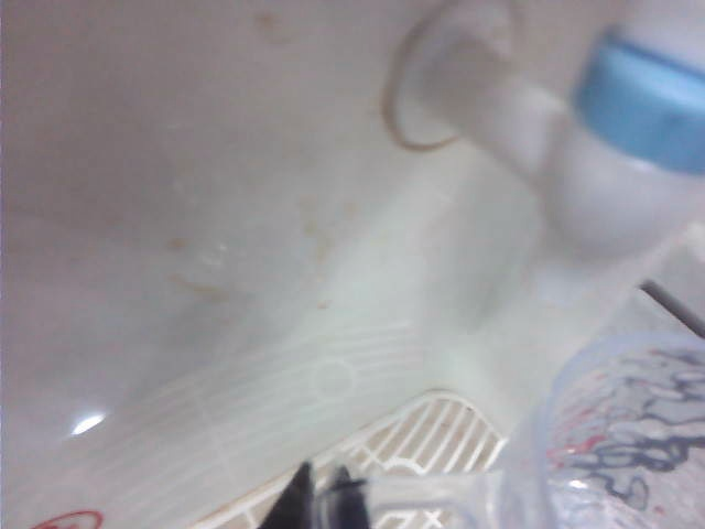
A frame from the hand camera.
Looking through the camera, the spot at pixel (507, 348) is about 20.2cm away.
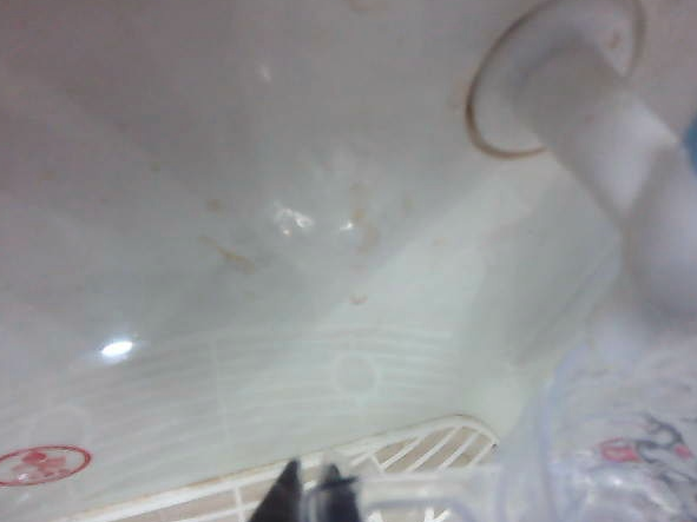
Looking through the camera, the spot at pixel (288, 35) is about 7.3cm away.
